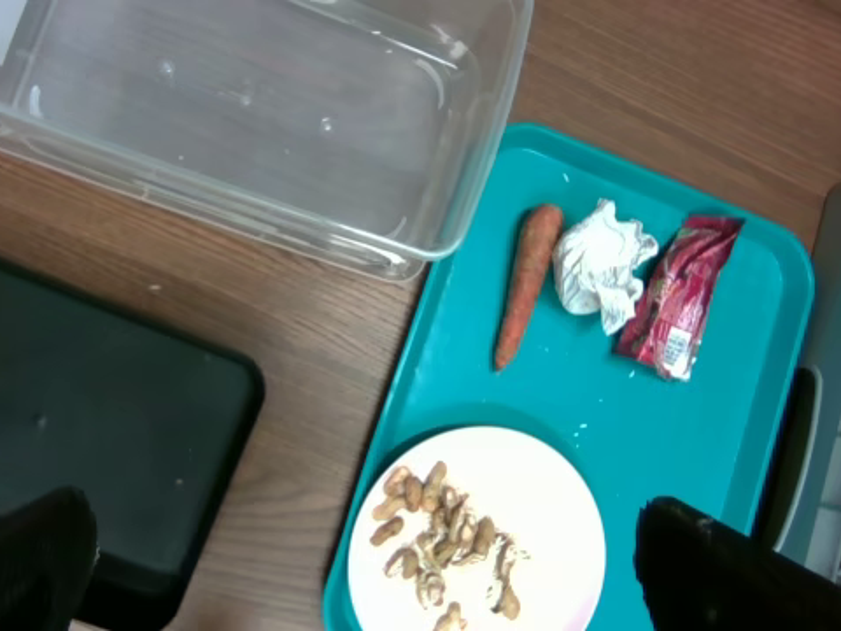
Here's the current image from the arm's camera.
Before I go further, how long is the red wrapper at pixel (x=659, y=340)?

4.9 inches.

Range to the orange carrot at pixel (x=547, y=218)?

16.1 inches.

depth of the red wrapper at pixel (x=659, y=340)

16.6 inches.

